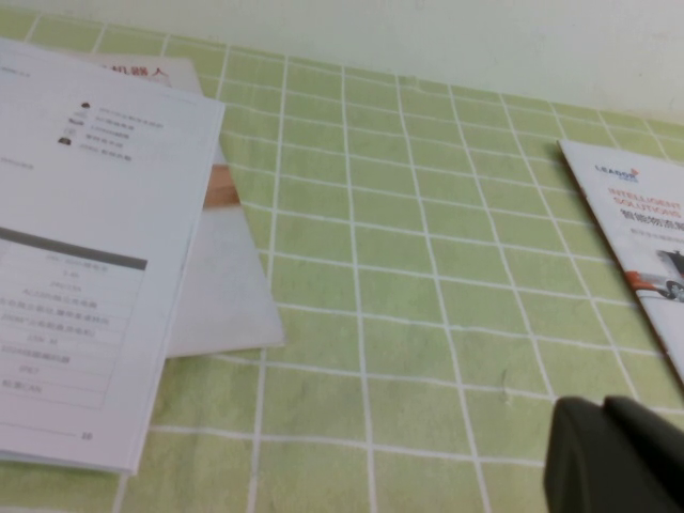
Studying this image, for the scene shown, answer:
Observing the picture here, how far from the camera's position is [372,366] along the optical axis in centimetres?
32.4

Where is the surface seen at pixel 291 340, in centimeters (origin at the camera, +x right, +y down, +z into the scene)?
(-2.5, 3.5, 32.5)

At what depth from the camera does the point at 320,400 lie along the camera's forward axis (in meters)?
0.301

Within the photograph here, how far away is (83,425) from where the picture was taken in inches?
9.95

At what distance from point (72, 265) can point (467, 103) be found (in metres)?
0.396

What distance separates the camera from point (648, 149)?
0.601m

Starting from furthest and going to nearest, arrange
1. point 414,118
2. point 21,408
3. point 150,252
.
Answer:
1. point 414,118
2. point 150,252
3. point 21,408

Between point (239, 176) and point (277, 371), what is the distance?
0.523 feet

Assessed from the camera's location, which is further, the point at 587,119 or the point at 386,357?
the point at 587,119

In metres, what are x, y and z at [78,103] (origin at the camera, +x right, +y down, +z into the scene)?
(-0.164, -0.106, 0.411)

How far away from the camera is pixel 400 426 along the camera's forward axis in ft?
0.986

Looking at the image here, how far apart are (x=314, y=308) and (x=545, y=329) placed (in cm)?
13.6

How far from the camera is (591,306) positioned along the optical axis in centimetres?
40.3

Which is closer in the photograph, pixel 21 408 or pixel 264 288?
pixel 21 408

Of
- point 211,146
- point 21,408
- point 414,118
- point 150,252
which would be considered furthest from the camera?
point 414,118

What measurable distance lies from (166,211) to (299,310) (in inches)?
3.65

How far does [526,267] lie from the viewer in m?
0.417

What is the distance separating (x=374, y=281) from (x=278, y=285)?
0.058m

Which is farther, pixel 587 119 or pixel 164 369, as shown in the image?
pixel 587 119

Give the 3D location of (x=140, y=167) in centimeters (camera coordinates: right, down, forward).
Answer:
(-11.6, -6.1, 37.9)

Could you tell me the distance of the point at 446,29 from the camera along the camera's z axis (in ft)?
1.895

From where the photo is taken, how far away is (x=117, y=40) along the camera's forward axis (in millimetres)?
524

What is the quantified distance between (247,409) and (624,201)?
1.185 feet
